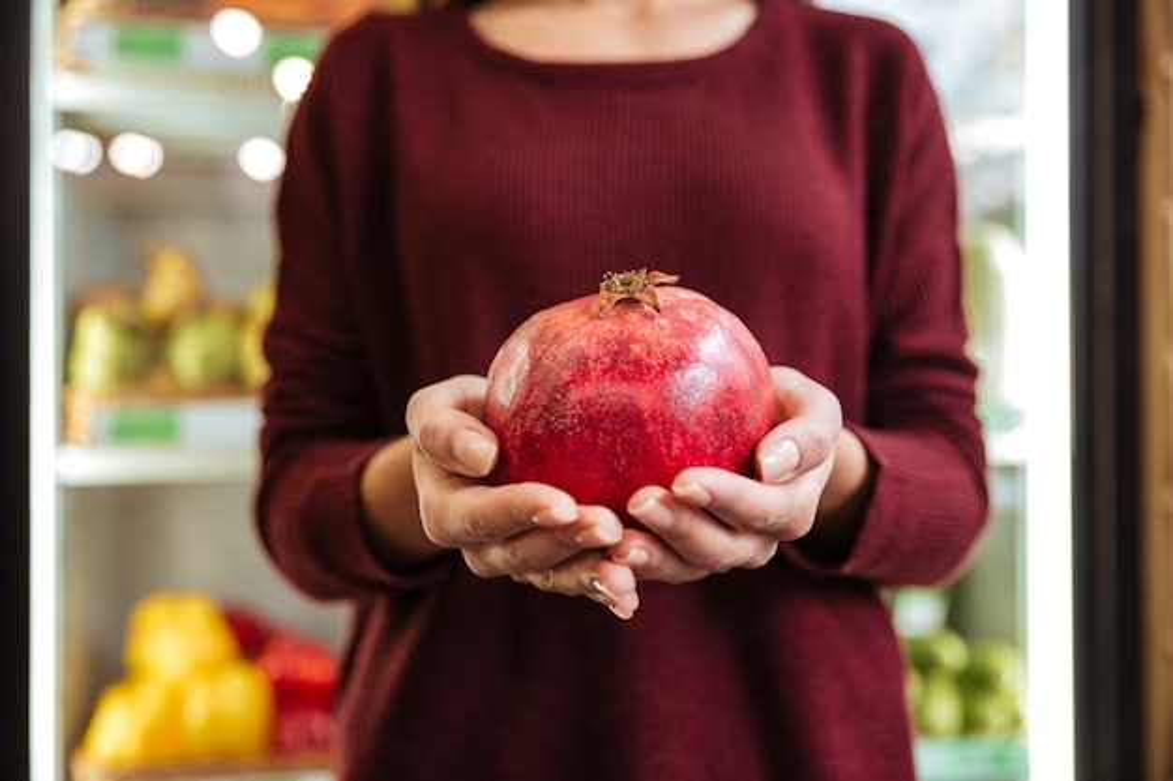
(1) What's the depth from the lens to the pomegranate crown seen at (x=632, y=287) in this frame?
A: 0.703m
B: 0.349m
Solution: A
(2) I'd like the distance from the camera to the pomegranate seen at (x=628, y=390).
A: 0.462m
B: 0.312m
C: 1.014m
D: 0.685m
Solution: D
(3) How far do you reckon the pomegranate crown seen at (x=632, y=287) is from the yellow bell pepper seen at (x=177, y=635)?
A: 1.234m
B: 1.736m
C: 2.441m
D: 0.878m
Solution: D
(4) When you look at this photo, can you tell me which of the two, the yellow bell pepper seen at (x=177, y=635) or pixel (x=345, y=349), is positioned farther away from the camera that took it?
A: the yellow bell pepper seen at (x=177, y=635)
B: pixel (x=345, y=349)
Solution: A
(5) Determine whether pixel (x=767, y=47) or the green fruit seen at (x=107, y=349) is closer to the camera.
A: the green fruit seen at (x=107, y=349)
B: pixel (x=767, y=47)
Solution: B
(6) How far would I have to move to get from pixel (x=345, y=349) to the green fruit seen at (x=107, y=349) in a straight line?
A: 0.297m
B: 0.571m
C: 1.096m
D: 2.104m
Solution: B
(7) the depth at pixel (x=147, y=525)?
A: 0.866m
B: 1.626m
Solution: B
